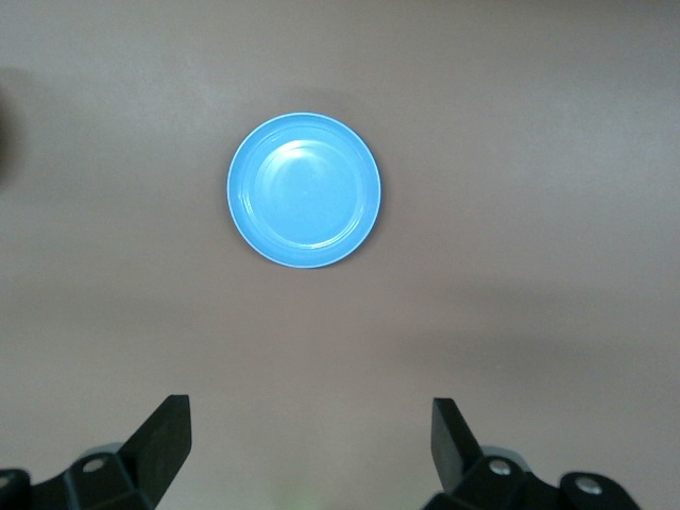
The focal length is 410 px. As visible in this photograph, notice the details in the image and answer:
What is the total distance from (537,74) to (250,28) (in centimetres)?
37.2

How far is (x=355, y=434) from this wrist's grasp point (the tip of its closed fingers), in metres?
0.504

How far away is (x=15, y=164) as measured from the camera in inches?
21.99

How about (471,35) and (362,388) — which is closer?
(471,35)

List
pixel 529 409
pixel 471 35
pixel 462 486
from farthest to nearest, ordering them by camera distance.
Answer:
pixel 529 409
pixel 471 35
pixel 462 486

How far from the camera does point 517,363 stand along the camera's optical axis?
594 millimetres

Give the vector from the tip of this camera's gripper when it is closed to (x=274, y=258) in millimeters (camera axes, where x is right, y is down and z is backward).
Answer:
(-81, -57, -391)

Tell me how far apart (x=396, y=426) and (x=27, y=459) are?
582mm

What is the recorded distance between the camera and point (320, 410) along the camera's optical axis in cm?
61.6

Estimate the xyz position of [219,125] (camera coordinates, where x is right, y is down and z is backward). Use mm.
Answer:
(-163, -173, -543)

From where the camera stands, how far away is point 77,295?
23.28 inches

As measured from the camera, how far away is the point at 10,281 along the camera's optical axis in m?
0.588

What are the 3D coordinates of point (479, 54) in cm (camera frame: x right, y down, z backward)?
(17.5, -25.7, -52.0)

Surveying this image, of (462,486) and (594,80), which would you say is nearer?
(462,486)

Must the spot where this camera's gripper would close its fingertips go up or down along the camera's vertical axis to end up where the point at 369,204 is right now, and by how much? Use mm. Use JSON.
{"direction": "up", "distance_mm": 128}

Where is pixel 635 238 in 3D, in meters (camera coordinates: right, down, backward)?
(0.402, -0.025, -0.558)

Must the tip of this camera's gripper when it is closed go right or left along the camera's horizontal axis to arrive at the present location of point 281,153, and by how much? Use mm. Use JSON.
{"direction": "left", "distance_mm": 70}

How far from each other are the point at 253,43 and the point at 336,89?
121 mm

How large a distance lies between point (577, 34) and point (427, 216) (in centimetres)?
29.3

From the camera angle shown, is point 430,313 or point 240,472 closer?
point 430,313

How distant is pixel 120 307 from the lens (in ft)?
1.946

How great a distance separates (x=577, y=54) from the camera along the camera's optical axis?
51.8cm

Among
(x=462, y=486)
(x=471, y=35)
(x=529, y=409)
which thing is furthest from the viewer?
(x=529, y=409)

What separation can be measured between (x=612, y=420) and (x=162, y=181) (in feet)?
2.418

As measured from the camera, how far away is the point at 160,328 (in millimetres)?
598

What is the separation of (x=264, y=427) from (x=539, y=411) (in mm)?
413

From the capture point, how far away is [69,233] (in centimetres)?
57.4
